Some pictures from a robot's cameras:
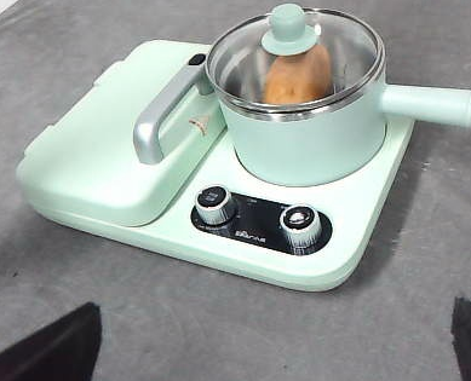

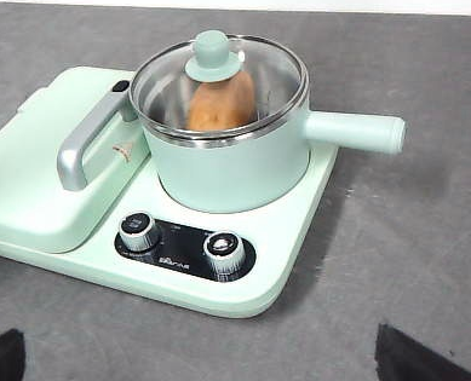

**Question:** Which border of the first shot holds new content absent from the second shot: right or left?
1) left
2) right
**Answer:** 1

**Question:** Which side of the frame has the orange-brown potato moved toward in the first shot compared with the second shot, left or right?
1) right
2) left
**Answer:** 1

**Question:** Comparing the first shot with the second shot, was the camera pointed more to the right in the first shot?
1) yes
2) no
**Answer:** 2

